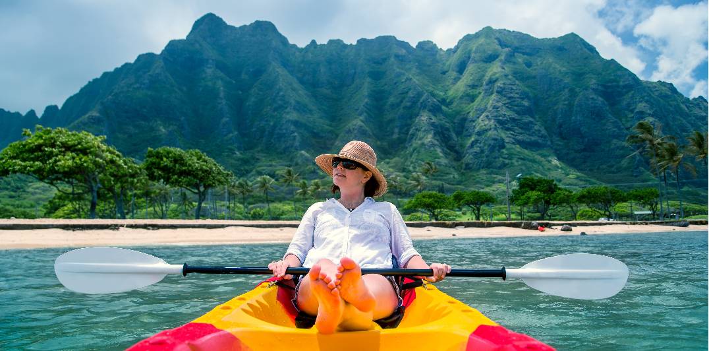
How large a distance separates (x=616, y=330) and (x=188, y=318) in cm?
479

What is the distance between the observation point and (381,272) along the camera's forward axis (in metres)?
2.72

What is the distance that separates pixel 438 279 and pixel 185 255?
14.5 meters

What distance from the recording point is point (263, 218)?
71.4m

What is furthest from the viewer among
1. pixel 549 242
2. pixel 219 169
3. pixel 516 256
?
pixel 219 169

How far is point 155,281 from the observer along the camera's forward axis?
142 inches

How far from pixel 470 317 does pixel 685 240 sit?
26306mm

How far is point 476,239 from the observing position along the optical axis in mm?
27594

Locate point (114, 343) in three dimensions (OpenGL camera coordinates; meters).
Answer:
(-2.29, -1.60, -4.30)

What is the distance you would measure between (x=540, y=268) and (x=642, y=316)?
283 centimetres

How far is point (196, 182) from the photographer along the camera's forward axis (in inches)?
1763

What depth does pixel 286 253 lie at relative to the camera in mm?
3287

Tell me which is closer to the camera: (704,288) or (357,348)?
(357,348)

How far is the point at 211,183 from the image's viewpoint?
151 ft

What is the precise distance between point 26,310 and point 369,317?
18.8 feet

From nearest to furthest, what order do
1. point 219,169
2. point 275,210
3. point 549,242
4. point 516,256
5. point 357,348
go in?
point 357,348, point 516,256, point 549,242, point 219,169, point 275,210

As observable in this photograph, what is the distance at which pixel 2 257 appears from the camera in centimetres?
1423

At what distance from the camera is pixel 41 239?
66.4 feet

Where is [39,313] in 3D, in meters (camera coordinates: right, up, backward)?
(-3.99, -1.75, -5.72)

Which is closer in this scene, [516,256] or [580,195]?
[516,256]

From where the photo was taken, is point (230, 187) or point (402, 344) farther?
point (230, 187)

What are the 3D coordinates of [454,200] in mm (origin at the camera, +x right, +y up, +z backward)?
(12818, -3257, -57844)

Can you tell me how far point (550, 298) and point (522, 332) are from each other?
2209mm
